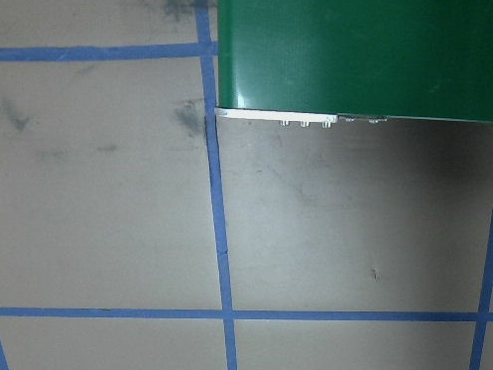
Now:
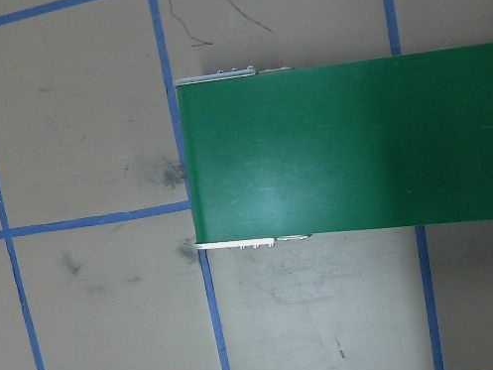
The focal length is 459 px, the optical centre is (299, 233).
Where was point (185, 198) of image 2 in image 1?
[194, 39]
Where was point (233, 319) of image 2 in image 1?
[242, 217]
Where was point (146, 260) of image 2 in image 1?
[127, 123]
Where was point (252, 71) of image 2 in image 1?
out of view
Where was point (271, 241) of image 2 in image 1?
[330, 119]
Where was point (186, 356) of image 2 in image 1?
[174, 256]
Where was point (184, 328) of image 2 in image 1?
[175, 221]
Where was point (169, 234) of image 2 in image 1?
[164, 90]
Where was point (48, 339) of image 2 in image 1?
out of view
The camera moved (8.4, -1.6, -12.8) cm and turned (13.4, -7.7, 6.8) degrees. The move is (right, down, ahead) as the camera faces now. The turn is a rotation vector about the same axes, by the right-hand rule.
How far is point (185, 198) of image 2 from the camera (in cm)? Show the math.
In image 1: (194, 39)
Lens distortion: small
Corrected for the turn = (194, 39) rotated by (-13.4, 7.7, -6.8) degrees = (248, 168)
Disparity in x = 248 - 185 = 63 px
Pixels from centre = 248 - 299 = -51 px
Depth = (focal length · move right - pixels from centre · move ahead) / disparity = (459 · 8.4 - (-51) · (-12.8)) / 63 = (3855.6 - 652.8) / 63 = 3202.8 / 63 = 50.8 cm
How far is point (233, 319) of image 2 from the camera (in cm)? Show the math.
In image 1: (242, 217)
Lens distortion: small
Corrected for the turn = (242, 217) rotated by (-13.4, 7.7, -6.8) degrees = (309, 329)
Disparity in x = 309 - 233 = 76 px
Pixels from centre = 309 - 299 = 10 px
Depth = (focal length · move right - pixels from centre · move ahead) / disparity = (459 · 8.4 - 10 · (-12.8)) / 76 = (3855.6 - (-128)) / 76 = 3983.6 / 76 = 52.4 cm
